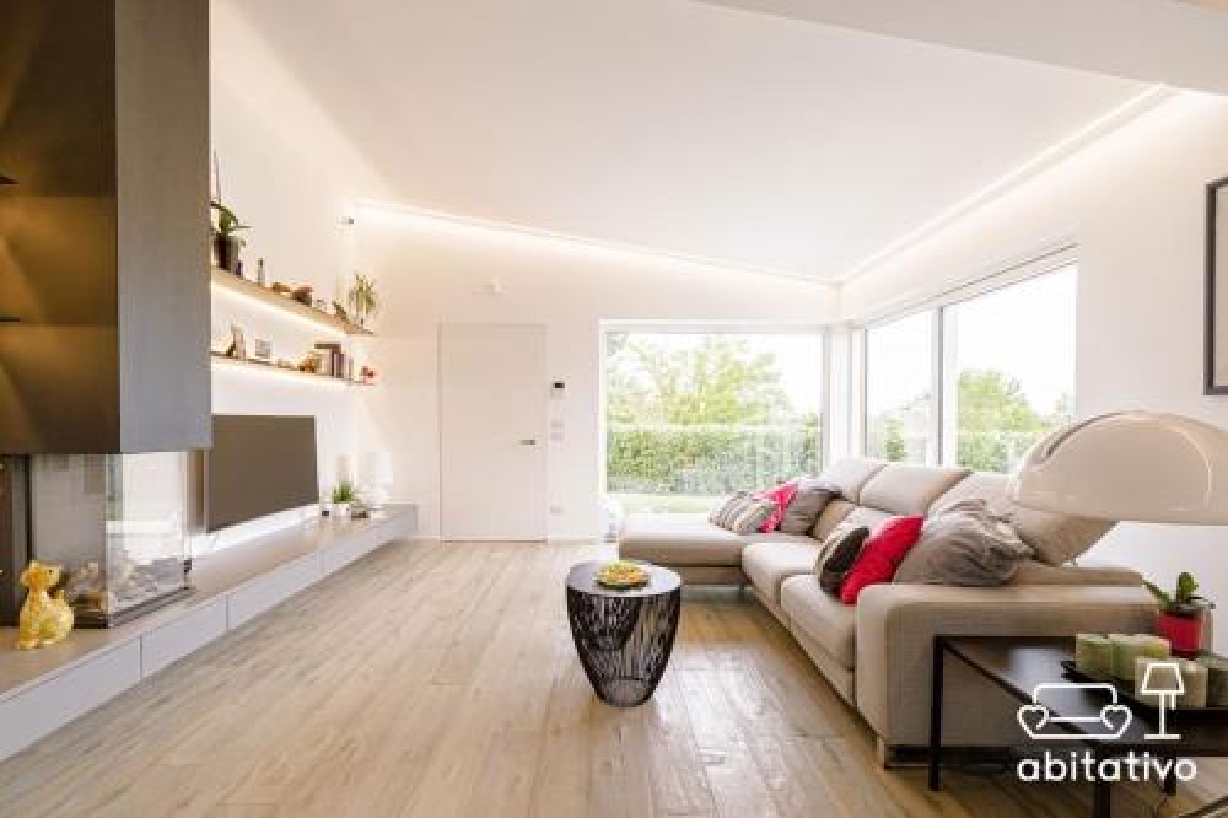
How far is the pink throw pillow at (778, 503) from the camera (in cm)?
394.1
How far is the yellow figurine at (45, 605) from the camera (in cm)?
203.3
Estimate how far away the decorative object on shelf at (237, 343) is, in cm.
334.7
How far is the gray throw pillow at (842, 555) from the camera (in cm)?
248.6
